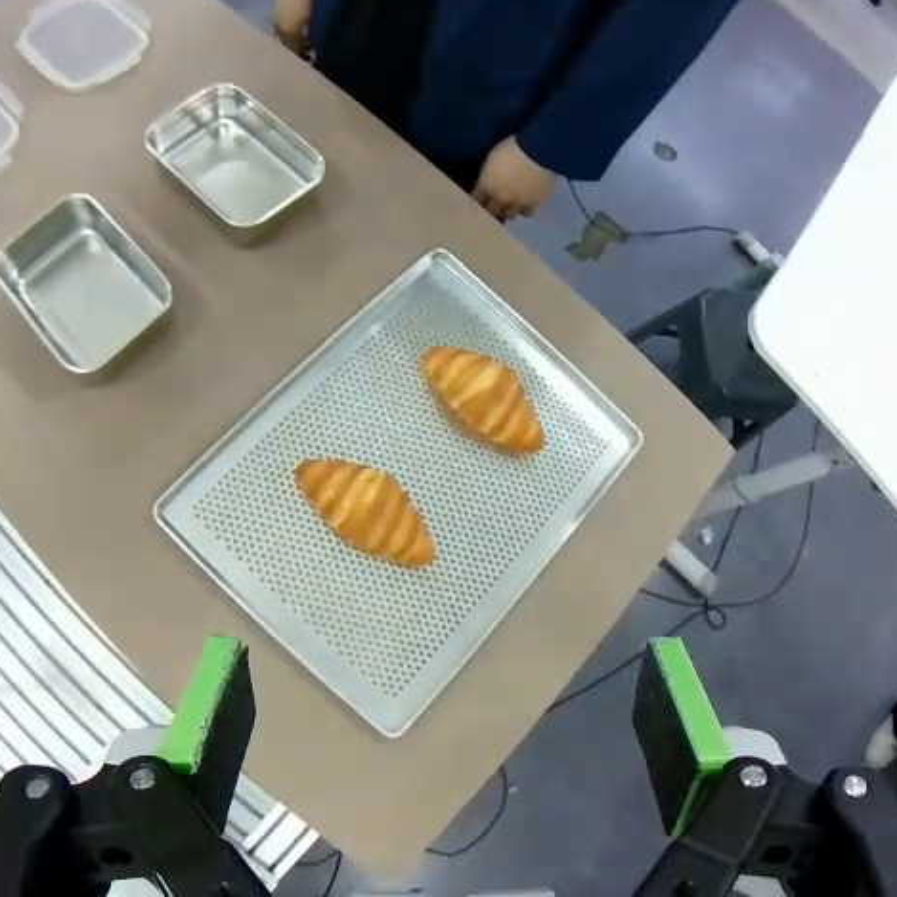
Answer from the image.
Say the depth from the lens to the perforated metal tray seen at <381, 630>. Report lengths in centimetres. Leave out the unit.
62.2
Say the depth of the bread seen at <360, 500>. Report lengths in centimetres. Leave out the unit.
60.3
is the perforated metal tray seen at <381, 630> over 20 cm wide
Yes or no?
Yes.
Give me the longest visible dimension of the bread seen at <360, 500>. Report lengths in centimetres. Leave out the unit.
13.5
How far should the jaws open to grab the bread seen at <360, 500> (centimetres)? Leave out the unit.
7.0
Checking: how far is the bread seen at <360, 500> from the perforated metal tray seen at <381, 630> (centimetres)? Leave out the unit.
12.4
